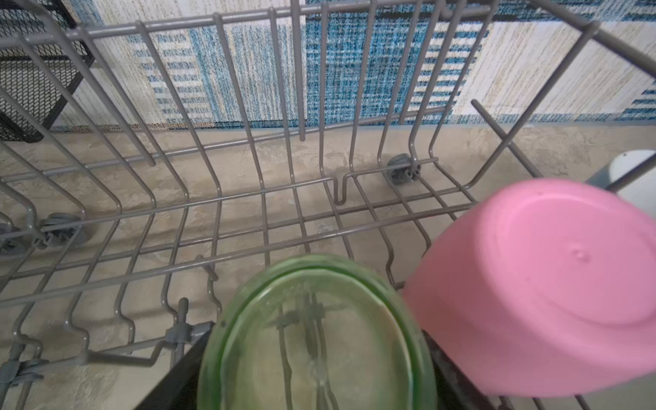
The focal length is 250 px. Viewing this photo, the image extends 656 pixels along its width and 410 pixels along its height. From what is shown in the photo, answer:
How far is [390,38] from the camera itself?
29.3 cm

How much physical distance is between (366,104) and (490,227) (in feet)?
0.98

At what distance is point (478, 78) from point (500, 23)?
0.06 metres

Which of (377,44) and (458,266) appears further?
(377,44)

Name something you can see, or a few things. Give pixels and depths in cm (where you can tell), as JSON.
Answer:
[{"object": "green cup", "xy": [317, 353]}, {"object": "mug", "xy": [557, 284], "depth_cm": 7.7}]

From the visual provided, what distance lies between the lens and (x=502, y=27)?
298mm

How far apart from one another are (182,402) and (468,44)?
0.39m

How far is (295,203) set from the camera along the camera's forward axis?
0.869 feet

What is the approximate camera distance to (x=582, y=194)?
0.09m

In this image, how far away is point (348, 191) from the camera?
0.28 m

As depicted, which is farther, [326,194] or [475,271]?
[326,194]

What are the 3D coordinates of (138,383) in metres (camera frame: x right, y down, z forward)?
(-0.136, 0.120, 0.172)

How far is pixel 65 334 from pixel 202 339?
19.9cm

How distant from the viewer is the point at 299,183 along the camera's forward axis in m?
0.28

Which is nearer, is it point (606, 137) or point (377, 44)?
point (377, 44)

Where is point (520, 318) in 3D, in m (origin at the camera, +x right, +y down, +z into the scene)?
(0.054, 0.030, 0.074)

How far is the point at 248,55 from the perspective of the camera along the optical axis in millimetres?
292

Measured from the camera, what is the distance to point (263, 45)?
28.6 cm
